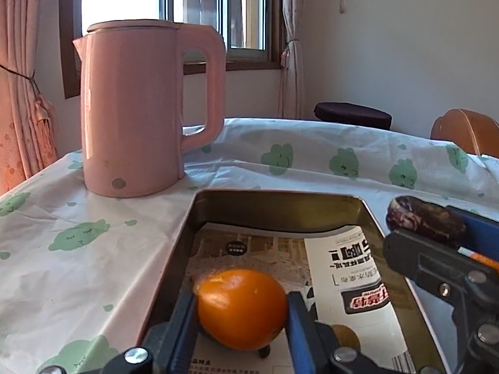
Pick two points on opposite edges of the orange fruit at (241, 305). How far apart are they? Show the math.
True size ≈ 3.5 cm
Edges: (236, 267), (248, 350)
Size in pixels = √((248 − 236)² + (350 − 267)²) = 84 px
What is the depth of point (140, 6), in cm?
102.5
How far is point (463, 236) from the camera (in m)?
0.107
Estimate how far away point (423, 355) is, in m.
0.127
